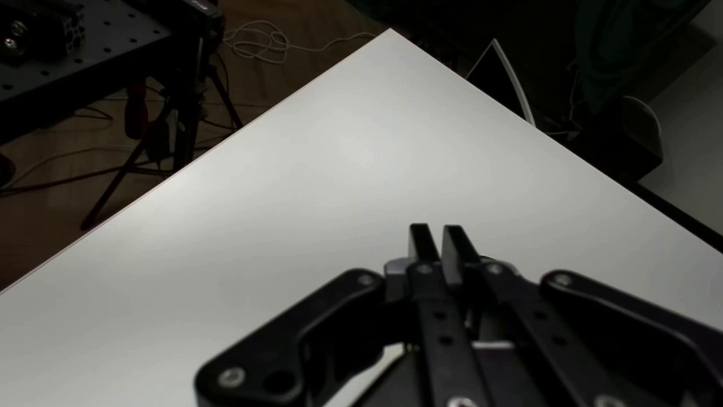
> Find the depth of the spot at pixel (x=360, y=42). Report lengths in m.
2.331 m
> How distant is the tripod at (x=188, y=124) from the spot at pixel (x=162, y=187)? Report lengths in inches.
7.2 in
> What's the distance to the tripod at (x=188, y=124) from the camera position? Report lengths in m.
0.522 m
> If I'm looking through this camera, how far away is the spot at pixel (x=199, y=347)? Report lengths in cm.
29.8 cm
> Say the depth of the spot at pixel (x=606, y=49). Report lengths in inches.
82.8 in
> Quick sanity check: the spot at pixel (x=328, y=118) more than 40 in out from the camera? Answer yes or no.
no
